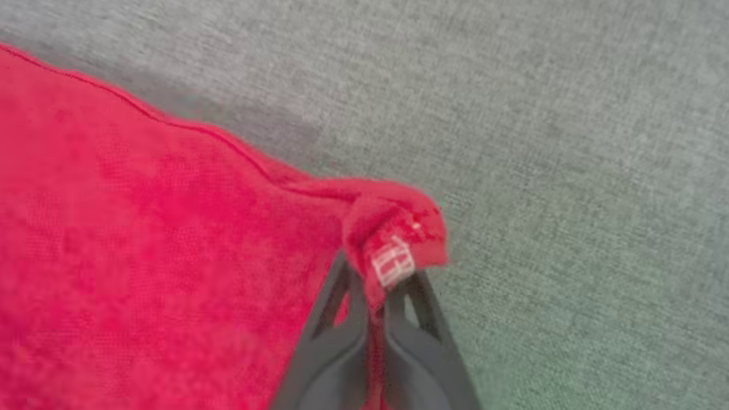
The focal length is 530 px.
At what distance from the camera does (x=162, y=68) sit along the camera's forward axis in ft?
0.480

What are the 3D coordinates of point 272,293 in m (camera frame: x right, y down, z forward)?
(-0.022, 0.021, 0.128)

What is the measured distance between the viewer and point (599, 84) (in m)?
0.134

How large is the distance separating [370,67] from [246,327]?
7.3cm

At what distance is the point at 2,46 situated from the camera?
0.478ft

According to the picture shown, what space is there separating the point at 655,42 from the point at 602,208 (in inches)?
1.83

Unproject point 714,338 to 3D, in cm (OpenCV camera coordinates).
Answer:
(8.3, 3.2, 12.7)

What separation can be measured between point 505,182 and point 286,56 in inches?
2.66

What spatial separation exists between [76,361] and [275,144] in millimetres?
72

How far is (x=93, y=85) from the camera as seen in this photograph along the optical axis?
5.45 inches

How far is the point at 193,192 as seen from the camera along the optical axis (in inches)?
5.20

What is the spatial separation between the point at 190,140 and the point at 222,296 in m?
0.039

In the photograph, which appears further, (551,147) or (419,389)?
(551,147)

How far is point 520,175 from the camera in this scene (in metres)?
0.134

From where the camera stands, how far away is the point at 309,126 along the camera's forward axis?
14.0 centimetres

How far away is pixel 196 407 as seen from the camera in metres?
0.128

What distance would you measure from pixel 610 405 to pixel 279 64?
11.9 centimetres

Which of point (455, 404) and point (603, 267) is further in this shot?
point (603, 267)

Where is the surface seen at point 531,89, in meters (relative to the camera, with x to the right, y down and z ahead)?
(0.043, -0.030, 0.136)

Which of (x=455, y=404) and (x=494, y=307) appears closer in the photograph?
(x=455, y=404)

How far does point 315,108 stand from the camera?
0.140m
